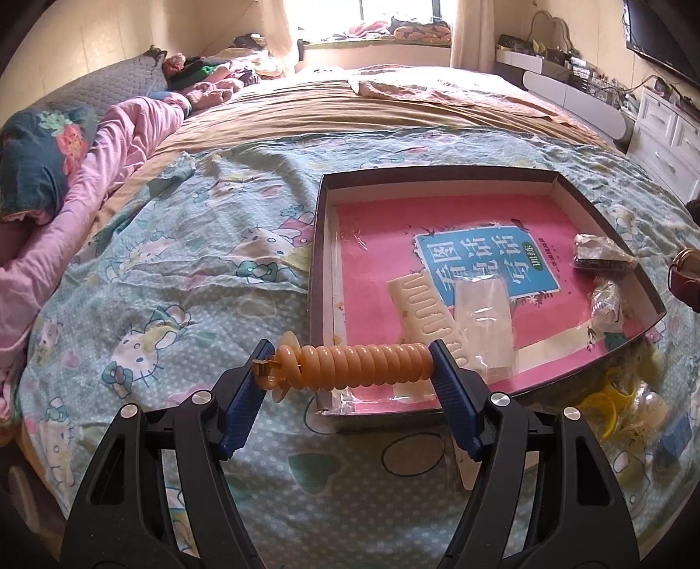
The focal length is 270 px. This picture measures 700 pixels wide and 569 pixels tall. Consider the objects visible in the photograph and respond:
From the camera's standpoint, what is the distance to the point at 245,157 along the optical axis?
1.380ft

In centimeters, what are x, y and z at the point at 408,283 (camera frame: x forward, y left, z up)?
(15.5, -3.5, -0.3)

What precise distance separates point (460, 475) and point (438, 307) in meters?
0.099

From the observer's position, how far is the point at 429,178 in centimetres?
26.8

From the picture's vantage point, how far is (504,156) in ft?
1.174

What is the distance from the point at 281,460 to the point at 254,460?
0.053ft

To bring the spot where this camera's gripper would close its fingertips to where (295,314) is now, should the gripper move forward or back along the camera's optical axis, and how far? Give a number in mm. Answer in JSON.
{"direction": "forward", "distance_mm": 65}

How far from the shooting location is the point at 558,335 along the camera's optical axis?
15.7cm

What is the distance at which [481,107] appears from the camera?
1.778ft

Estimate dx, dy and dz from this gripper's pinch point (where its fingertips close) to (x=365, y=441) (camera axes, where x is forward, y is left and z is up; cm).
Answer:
(0.1, -0.9, -5.6)

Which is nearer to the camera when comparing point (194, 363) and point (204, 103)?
point (194, 363)

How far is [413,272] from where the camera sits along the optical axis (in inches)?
8.32

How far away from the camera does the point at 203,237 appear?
0.929ft

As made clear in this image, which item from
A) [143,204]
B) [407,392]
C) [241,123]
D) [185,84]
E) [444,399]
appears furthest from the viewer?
[185,84]

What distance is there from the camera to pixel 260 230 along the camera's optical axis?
0.260 m

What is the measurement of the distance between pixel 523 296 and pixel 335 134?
1.395 ft

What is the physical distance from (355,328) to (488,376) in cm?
9.4

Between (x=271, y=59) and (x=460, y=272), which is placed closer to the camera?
(x=460, y=272)

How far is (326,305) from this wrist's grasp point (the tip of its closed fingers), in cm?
5.7

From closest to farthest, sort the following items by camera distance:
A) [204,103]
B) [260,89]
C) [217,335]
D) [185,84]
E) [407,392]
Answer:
1. [407,392]
2. [217,335]
3. [204,103]
4. [260,89]
5. [185,84]

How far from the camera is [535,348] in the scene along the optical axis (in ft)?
0.510

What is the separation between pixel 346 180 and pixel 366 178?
0.021 m

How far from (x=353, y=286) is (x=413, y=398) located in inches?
3.84

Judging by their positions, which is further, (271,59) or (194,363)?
(271,59)

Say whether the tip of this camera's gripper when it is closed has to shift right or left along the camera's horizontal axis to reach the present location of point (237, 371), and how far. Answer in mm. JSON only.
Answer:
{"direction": "left", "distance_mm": 40}

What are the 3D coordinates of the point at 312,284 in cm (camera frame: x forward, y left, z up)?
(16.6, 2.3, -0.3)

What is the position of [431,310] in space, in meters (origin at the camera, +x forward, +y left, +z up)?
(0.144, -0.045, -0.017)
